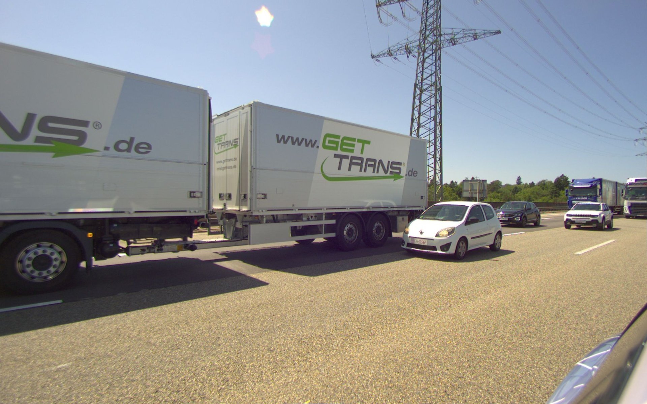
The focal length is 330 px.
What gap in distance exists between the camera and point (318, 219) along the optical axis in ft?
33.2

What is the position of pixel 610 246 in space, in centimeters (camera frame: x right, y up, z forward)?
(971, -156, 1114)

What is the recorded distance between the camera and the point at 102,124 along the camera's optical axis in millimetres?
5716

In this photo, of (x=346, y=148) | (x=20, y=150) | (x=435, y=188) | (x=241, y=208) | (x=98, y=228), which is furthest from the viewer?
(x=435, y=188)

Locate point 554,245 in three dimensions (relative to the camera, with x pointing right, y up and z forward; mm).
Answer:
(8026, -1559, 11429)

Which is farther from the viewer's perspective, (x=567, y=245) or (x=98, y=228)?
(x=567, y=245)

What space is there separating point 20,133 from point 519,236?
52.7 feet

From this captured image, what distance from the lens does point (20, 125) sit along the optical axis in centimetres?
497

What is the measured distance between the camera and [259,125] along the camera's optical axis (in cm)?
763

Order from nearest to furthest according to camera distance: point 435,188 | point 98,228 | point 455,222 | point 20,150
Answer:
1. point 20,150
2. point 98,228
3. point 455,222
4. point 435,188

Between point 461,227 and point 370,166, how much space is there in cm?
312

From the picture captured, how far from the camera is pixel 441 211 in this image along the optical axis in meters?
10.8

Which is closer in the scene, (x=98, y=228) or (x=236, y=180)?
(x=98, y=228)

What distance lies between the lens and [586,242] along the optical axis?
12.2 metres

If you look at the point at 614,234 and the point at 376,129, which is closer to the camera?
the point at 376,129

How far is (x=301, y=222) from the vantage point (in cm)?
1074

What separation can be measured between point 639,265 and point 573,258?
1.24m

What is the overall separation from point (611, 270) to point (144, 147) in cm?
976

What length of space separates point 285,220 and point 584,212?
18.5 m

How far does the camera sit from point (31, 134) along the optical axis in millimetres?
5042

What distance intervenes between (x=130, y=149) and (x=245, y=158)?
246 cm

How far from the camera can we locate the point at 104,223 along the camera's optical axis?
246 inches

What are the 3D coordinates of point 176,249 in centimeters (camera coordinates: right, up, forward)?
(-322, -112, 754)
